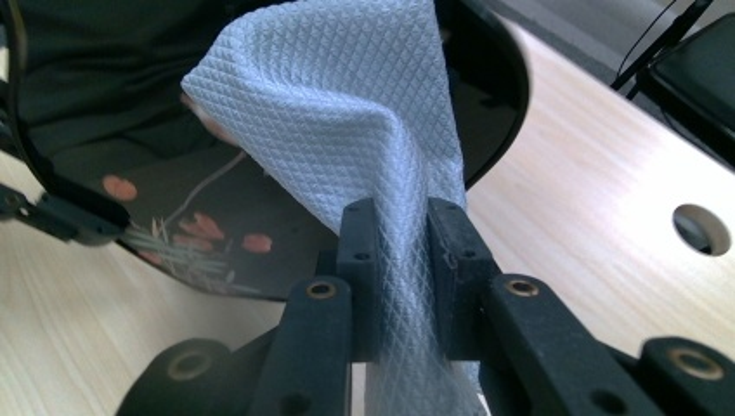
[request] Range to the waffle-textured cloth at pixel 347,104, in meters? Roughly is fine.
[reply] Looks like 0.10 meters.
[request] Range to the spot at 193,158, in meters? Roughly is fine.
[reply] Looks like 0.15 meters.
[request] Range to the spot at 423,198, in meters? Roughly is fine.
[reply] Looks like 0.10 meters.
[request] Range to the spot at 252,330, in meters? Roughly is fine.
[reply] Looks like 0.26 meters.
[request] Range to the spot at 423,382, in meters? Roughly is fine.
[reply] Looks like 0.08 meters.
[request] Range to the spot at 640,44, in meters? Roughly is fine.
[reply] Looks like 1.30 meters.
